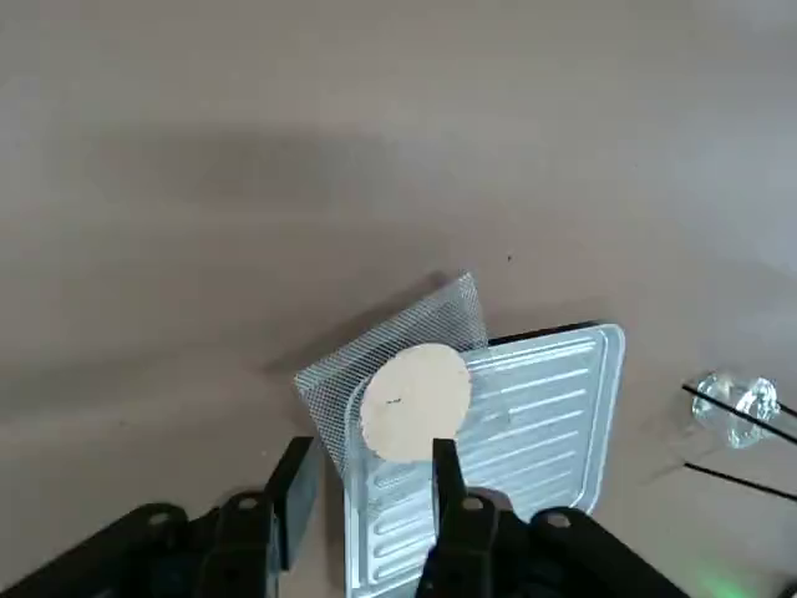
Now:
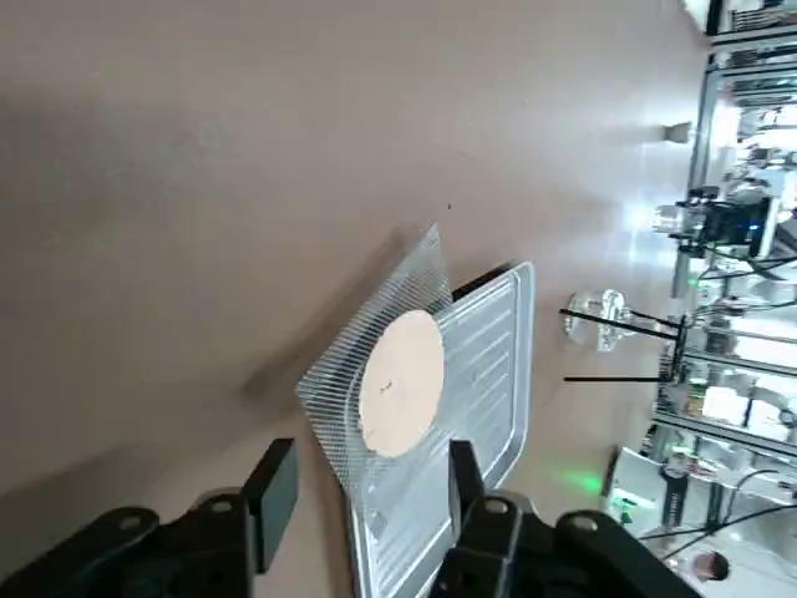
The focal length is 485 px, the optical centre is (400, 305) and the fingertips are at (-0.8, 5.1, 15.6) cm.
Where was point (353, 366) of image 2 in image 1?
[359, 375]
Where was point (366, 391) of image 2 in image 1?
[369, 399]
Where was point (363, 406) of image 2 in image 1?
[364, 410]
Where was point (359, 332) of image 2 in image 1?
[366, 349]
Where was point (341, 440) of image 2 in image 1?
[340, 432]
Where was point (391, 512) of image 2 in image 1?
[393, 511]
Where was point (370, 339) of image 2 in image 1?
[380, 357]
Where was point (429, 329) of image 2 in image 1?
[450, 362]
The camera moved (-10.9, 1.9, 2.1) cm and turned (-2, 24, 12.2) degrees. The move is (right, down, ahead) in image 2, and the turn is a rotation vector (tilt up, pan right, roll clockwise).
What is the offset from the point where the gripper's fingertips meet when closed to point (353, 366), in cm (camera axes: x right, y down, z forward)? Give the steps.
In image 1: (359, 375)
Lens distortion: small
Corrected for the turn = (359, 375) rotated by (2, -24, -12.2) degrees = (153, 397)
Parallax in x = 153 - 353 = -200 px
Pixels from centre = 153 - 400 = -247 px
Depth = (focal length * move right - pixels from centre * move ahead) / parallax = (485 * (-10.9) - (-247) * 2.1) / (-200) = (-5286.5 - (-518.7)) / (-200) = -4767.8 / (-200) = 23.8 cm
Right of the camera = (x - centre x) * depth / focal length = (353 - 400) * 23.8 / 485 = -2.3 cm
Down from the camera = (y - centre y) * depth / focal length = (366 - 305) * 23.8 / 485 = 3.0 cm
From the fingertips = (right, down, depth) - fingertips = (-2.3, 3.0, 23.8) - (-0.8, 5.1, 15.6) = (-1.5, -2.1, 8.2) cm
Between the fingers? no
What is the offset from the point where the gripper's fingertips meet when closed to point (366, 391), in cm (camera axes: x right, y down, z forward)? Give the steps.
In image 1: (369, 399)
Lens distortion: small
Corrected for the turn = (369, 399) rotated by (2, -24, -12.2) degrees = (171, 419)
Parallax in x = 171 - 366 = -195 px
Pixels from centre = 171 - 400 = -229 px
Depth = (focal length * move right - pixels from centre * move ahead) / parallax = (485 * (-10.9) - (-229) * 2.1) / (-195) = (-5286.5 - (-480.9)) / (-195) = -4805.6 / (-195) = 24.6 cm
Right of the camera = (x - centre x) * depth / focal length = (366 - 400) * 24.6 / 485 = -1.7 cm
Down from the camera = (y - centre y) * depth / focal length = (391 - 305) * 24.6 / 485 = 4.4 cm
From the fingertips = (right, down, depth) - fingertips = (-1.7, 4.4, 24.6) - (-0.8, 5.1, 15.6) = (-0.9, -0.7, 9.0) cm
Between the fingers? no
